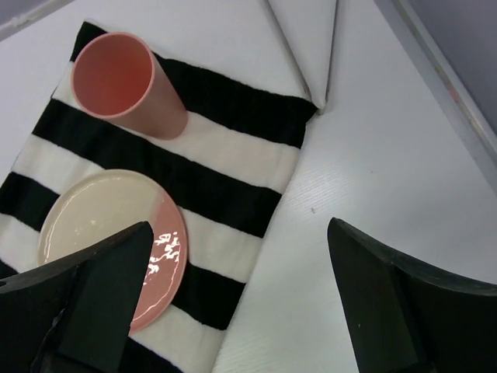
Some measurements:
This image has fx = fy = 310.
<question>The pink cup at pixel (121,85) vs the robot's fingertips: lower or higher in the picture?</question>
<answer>In the picture, the pink cup at pixel (121,85) appears higher than the robot's fingertips.</answer>
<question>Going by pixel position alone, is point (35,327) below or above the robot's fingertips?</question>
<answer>In the image, point (35,327) is below the robot's fingertips.</answer>
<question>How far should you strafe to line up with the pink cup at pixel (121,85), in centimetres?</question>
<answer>14.0 cm to the left, more or less.</answer>
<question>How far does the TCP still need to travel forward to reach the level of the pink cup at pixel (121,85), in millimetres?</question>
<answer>About 232 mm along the axis.</answer>
